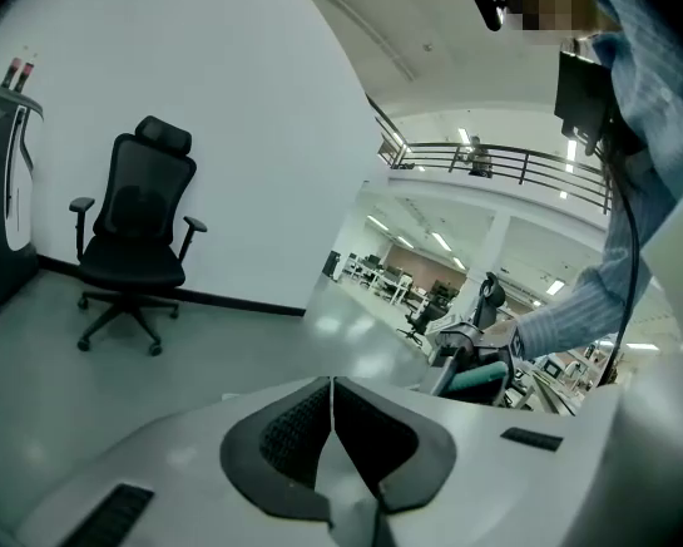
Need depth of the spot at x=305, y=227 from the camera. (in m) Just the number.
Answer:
1.62
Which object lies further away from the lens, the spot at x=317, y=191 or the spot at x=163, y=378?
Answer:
spot at x=317, y=191
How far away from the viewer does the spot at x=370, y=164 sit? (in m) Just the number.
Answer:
1.73
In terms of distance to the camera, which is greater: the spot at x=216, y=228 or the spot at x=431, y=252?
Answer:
spot at x=431, y=252
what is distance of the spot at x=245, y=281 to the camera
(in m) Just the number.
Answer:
1.48
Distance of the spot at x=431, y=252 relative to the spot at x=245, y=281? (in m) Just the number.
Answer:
5.26
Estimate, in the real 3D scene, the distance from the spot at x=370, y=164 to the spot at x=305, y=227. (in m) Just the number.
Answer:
0.90
